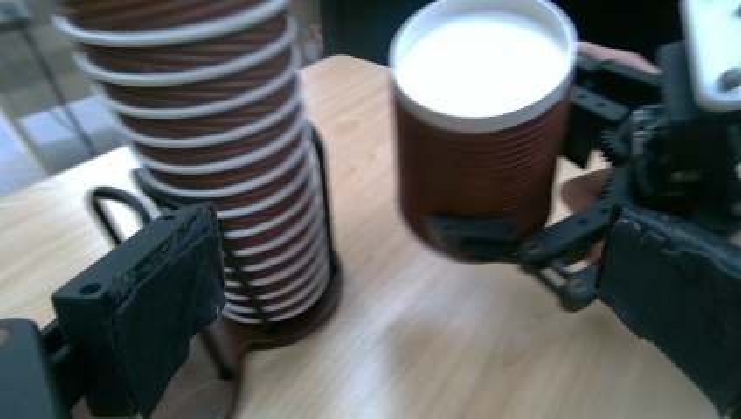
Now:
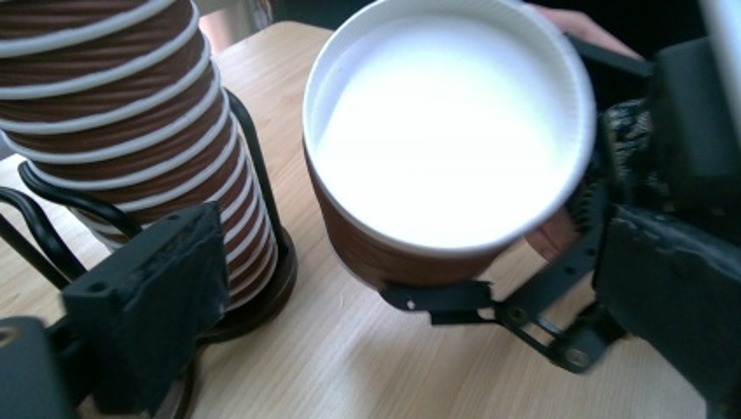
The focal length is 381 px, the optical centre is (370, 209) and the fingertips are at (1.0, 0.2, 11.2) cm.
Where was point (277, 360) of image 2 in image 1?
[321, 372]
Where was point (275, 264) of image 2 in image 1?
[325, 281]
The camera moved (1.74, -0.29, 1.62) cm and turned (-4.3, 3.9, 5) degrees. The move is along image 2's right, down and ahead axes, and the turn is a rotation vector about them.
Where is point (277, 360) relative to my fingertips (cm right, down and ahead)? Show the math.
In image 1: (321, 372)
Lens distortion: small
With the camera's turn undone = (321, 372) rotated by (4.3, -3.9, -5) degrees = (309, 345)
Disparity in x = 309 − 277 = 32 px
Pixels from centre = 309 − 370 = -61 px
Depth = (focal length × move right − pixels from centre × move ahead) ÷ disparity = (381 × 1.74 − (-61) × 1.62) ÷ 32 = (662.94 − (-98.82)) ÷ 32 = 761.76 ÷ 32 = 23.8 cm
Right of the camera = (x − centre x) × depth ÷ focal length = (277 − 370) × 23.8 ÷ 381 = -5.8 cm
Down from the camera = (y − centre y) × depth ÷ focal length = (360 − 209) × 23.8 ÷ 381 = 9.4 cm
From the fingertips = (right, down, depth) − fingertips = (-5.8, 9.4, 23.8) − (1.0, 0.2, 11.2) = (-6.8, 9.2, 12.6) cm
Is that point where the fingertips would close? no
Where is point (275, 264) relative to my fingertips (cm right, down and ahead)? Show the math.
In image 1: (325, 281)
Lens distortion: small
With the camera's turn undone = (325, 281) rotated by (4.3, -3.9, -5) degrees = (304, 257)
Disparity in x = 304 − 275 = 29 px
Pixels from centre = 304 − 370 = -66 px
Depth = (focal length × move right − pixels from centre × move ahead) ÷ disparity = (381 × 1.74 − (-66) × 1.62) ÷ 29 = (662.94 − (-106.92)) ÷ 29 = 769.86 ÷ 29 = 26.5 cm
Right of the camera = (x − centre x) × depth ÷ focal length = (275 − 370) × 26.5 ÷ 381 = -6.6 cm
Down from the camera = (y − centre y) × depth ÷ focal length = (264 − 209) × 26.5 ÷ 381 = 3.8 cm
From the fingertips = (right, down, depth) − fingertips = (-6.6, 3.8, 26.5) − (1.0, 0.2, 11.2) = (-7.6, 3.6, 15.3) cm
Is that point where the fingertips would close? no
